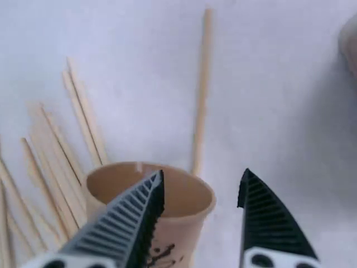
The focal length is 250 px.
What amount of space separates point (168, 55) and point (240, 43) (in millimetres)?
51

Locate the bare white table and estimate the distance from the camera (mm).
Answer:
[290,83], 171 mm

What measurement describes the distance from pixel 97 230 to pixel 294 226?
0.069m

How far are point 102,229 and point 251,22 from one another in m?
0.155

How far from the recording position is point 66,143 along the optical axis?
21.0 centimetres

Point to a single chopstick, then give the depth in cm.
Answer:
(202,83), 17.9 cm

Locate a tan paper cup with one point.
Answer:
(184, 229)

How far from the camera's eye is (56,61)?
0.667 feet

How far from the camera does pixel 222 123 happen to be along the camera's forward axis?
0.592ft

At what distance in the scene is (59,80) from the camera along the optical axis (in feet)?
0.672

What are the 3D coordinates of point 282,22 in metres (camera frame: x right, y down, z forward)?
(0.068, -0.074, 0.165)

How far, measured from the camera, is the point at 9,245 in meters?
0.238

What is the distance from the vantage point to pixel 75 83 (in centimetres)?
20.1

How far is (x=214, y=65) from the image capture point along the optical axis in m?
0.178

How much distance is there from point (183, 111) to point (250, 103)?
48 mm

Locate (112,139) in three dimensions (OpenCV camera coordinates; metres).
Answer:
(-0.053, 0.004, 0.200)

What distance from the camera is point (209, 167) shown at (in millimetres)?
187
